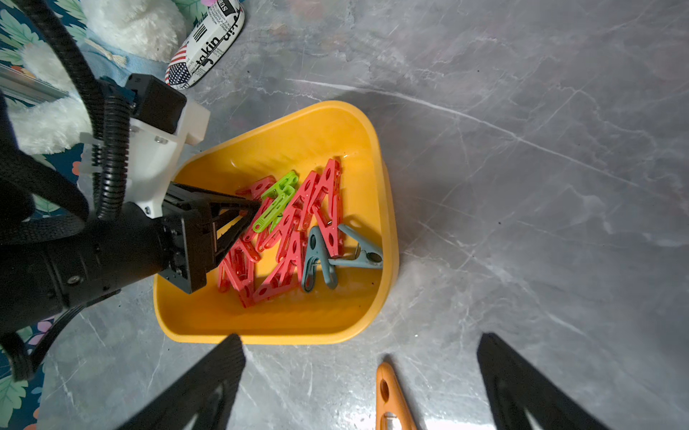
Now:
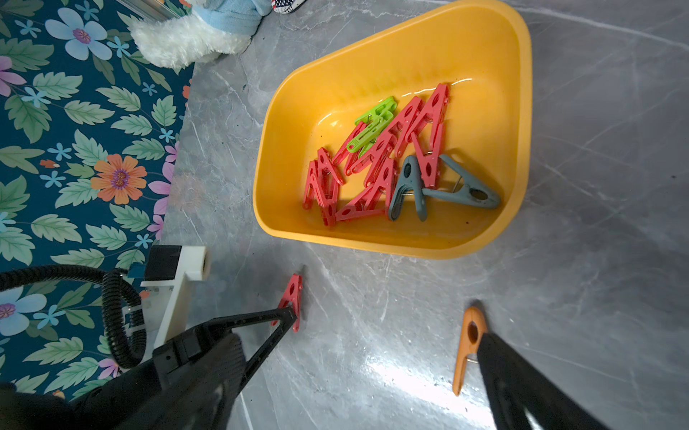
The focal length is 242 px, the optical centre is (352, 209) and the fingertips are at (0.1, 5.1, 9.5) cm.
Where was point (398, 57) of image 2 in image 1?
[288, 141]
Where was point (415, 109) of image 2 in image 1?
[313, 182]
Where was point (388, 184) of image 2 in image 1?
[298, 257]
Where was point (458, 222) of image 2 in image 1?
[365, 284]
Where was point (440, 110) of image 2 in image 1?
[333, 183]
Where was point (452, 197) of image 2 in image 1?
[353, 263]
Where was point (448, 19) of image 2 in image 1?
[319, 114]
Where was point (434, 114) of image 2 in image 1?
[328, 187]
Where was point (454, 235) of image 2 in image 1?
[364, 297]
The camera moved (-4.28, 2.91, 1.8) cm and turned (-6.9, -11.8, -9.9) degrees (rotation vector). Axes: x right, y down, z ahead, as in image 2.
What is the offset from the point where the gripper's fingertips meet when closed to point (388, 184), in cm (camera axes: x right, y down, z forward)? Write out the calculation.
Same point in image 1: (298, 257)
Lens distortion: small
With the camera's turn undone = (298, 257) rotated by (6.9, 11.8, 9.9) degrees = (344, 221)
Shift in x = 344 - 388 = -44 px
Pixels from centre = 344 - 352 = -8 px
Depth = (focal length * move right - pixels from centre * move ahead) / shift = (242 * (-4.28) - (-8) * 1.8) / (-44) = (-1035.76 - (-14.4)) / (-44) = -1021.36 / (-44) = 23.2 cm
Right of the camera = (x - centre x) * depth / focal length = (388 - 352) * 23.2 / 242 = 3.5 cm
Down from the camera = (y - centre y) * depth / focal length = (184 - 209) * 23.2 / 242 = -2.4 cm
Offset = (right, down, depth) - fingertips = (3.5, -2.4, 23.2) - (0.1, 5.1, 9.5) = (3.4, -7.5, 13.7) cm
If I closed now, would that point be between the fingertips? no
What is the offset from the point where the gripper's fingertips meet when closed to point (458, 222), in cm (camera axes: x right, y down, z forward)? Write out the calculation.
Same point in image 1: (365, 284)
Lens distortion: small
With the camera's turn undone = (365, 284) rotated by (6.9, 11.8, 9.9) degrees = (404, 260)
Shift in x = 404 - 458 = -54 px
Pixels from centre = 404 - 352 = 52 px
Depth = (focal length * move right - pixels from centre * move ahead) / shift = (242 * (-4.28) - 52 * 1.8) / (-54) = (-1035.76 - 93.6) / (-54) = -1129.36 / (-54) = 20.9 cm
Right of the camera = (x - centre x) * depth / focal length = (458 - 352) * 20.9 / 242 = 9.2 cm
Down from the camera = (y - centre y) * depth / focal length = (222 - 209) * 20.9 / 242 = 1.1 cm
Offset = (right, down, depth) - fingertips = (9.2, 1.1, 20.9) - (0.1, 5.1, 9.5) = (9.1, -4.0, 11.4) cm
If I closed now, would that point be between the fingertips? no
